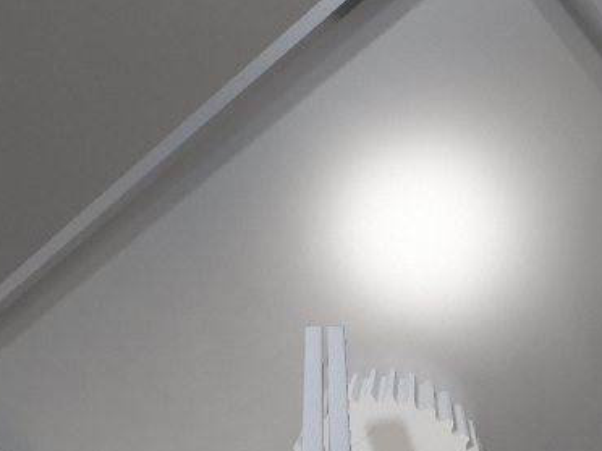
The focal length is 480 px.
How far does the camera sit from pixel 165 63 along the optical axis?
0.524 feet

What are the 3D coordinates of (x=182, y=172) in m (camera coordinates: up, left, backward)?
(0.018, 0.039, -0.159)

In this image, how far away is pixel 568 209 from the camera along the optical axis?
0.436 ft

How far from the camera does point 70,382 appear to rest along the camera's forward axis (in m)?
0.180

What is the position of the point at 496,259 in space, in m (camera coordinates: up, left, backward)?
(-0.010, -0.058, -0.139)

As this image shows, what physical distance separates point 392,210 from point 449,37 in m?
0.052

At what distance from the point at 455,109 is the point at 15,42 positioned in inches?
6.05

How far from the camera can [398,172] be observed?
5.62 inches

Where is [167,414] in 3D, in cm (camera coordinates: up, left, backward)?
(-6.8, 4.8, -17.1)

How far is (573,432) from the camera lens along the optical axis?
0.139 m

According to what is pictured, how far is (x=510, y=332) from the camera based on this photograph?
5.52 inches

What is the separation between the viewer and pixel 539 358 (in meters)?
0.139

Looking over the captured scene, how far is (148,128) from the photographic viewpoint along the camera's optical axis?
0.538 feet

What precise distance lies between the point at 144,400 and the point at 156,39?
0.126 meters

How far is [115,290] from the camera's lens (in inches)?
6.71

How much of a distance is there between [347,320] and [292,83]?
0.077m

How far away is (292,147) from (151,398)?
0.338 feet
